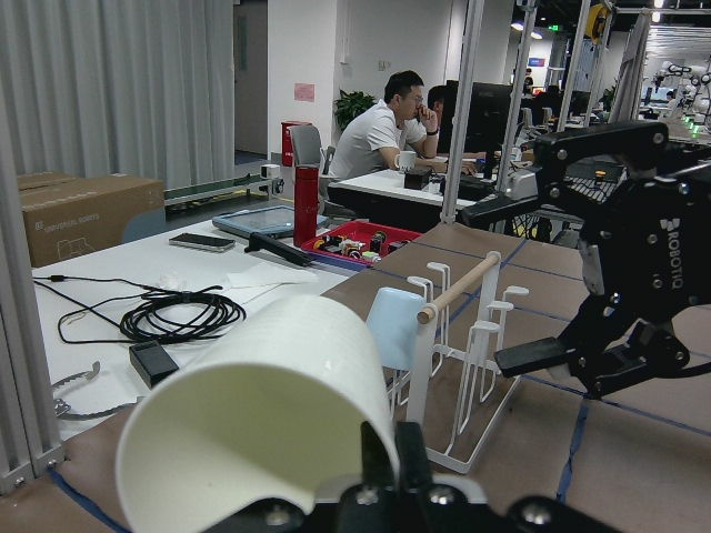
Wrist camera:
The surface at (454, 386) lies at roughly 27.8 in from the camera.
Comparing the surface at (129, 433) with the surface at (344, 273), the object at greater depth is the surface at (344, 273).
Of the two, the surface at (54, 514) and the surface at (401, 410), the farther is the surface at (401, 410).
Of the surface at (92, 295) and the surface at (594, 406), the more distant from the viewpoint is the surface at (92, 295).
